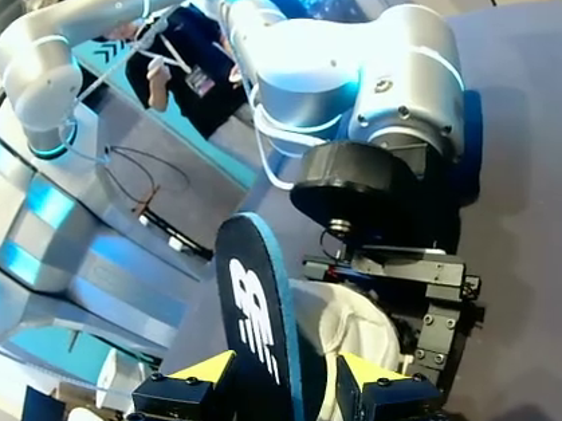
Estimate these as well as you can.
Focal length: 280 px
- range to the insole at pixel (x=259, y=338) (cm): 11
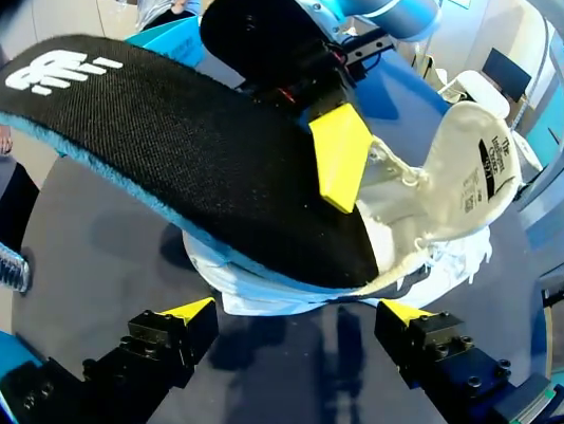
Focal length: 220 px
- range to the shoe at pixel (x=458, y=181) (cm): 10
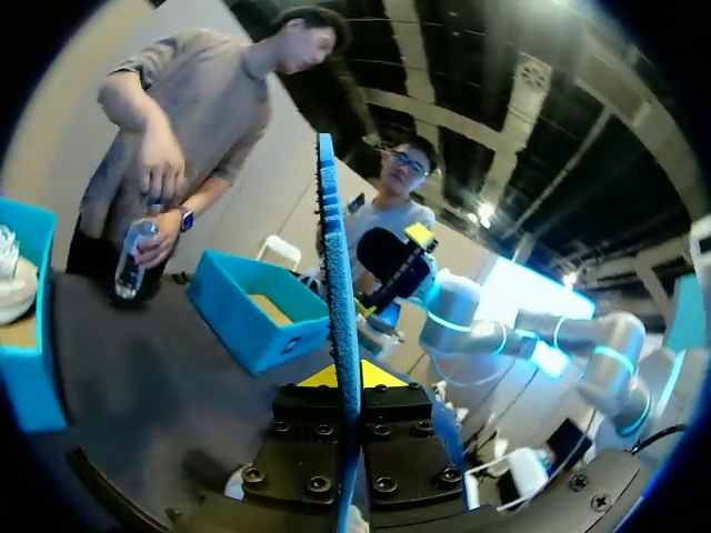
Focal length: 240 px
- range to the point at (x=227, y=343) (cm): 46
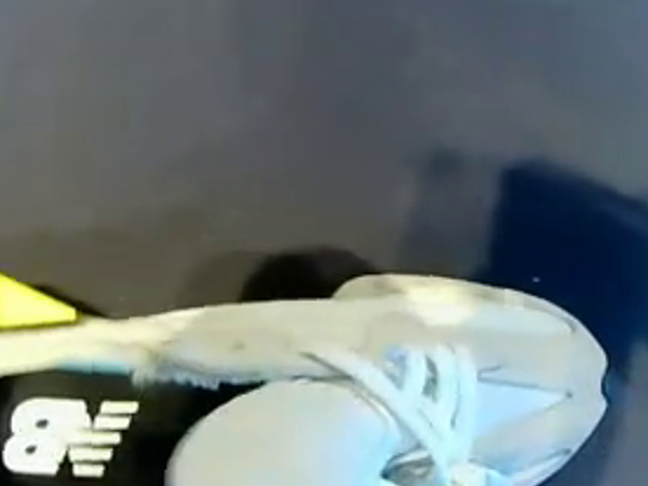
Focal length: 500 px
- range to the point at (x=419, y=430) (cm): 12
